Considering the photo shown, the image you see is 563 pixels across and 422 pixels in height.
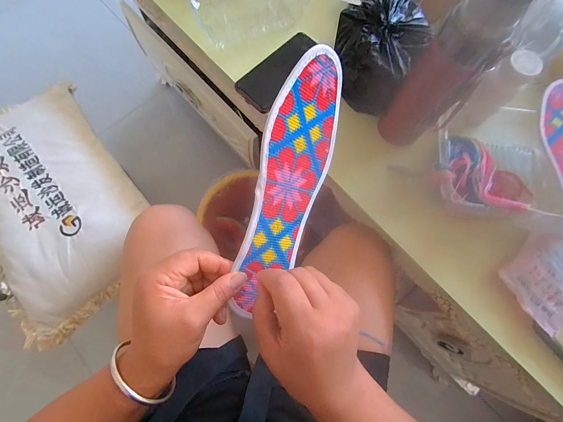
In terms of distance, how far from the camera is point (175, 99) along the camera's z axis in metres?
1.065

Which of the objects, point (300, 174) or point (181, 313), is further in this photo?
point (300, 174)

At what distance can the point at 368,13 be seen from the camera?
41.0 centimetres

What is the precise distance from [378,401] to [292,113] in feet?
0.845

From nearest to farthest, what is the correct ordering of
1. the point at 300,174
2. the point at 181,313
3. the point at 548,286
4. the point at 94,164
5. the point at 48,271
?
1. the point at 181,313
2. the point at 300,174
3. the point at 548,286
4. the point at 48,271
5. the point at 94,164

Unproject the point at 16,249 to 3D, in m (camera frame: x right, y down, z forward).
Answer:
(-0.500, 0.074, 0.494)

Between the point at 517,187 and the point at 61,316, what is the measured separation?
0.822 metres

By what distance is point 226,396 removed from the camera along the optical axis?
1.130 feet

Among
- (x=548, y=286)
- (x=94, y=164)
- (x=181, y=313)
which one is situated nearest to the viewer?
(x=181, y=313)

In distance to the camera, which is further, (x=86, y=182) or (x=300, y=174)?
(x=86, y=182)

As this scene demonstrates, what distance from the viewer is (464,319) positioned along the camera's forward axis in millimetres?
406

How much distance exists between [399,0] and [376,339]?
50.7cm

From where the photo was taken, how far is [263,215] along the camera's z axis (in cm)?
24.6

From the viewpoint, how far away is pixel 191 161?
1.180 m

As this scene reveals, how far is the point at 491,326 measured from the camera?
385 millimetres

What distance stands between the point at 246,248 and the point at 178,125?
40.39 inches

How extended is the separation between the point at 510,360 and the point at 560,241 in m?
0.183

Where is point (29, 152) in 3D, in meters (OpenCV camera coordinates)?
(-0.521, -0.119, 0.547)

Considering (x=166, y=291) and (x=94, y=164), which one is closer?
(x=166, y=291)

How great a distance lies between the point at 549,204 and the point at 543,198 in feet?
0.045

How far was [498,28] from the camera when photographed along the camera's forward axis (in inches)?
10.70

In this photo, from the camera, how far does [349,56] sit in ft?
1.399

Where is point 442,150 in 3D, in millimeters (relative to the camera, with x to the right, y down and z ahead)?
(225, -84, 393)
